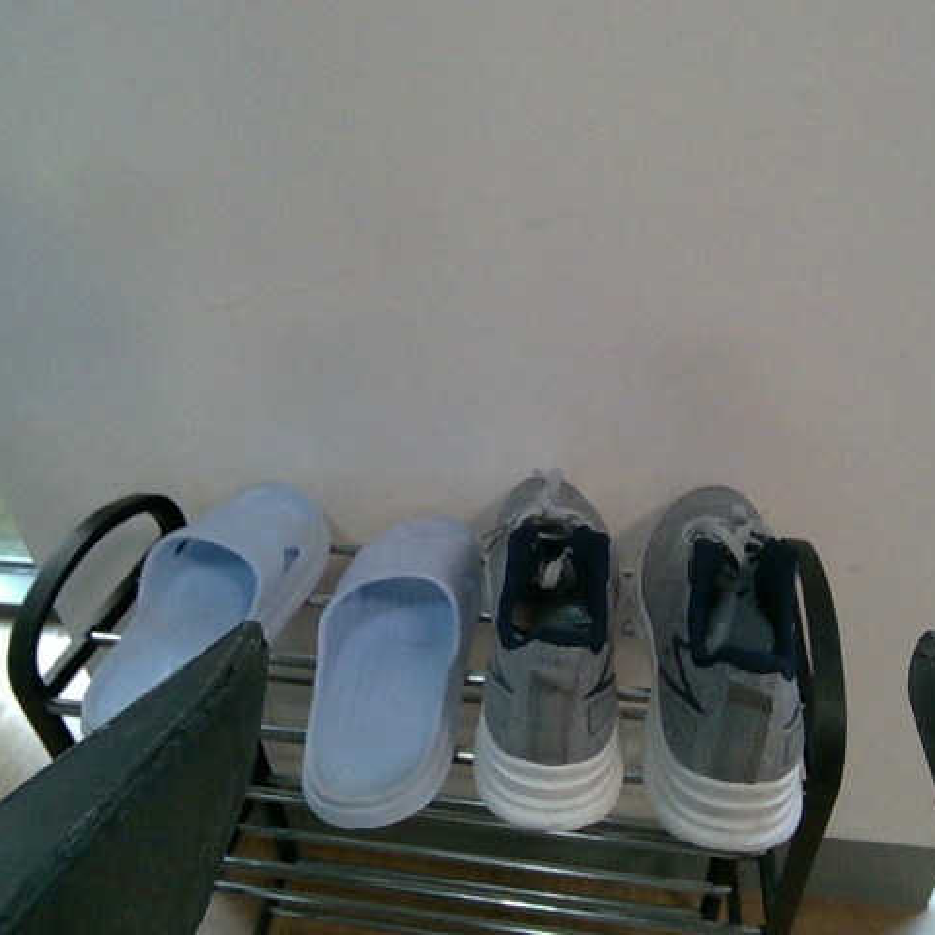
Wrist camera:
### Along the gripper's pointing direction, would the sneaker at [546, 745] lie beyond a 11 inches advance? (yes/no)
no

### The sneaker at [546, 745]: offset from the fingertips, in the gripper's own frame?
0.1 inches right, 10.7 inches down and 8.7 inches forward

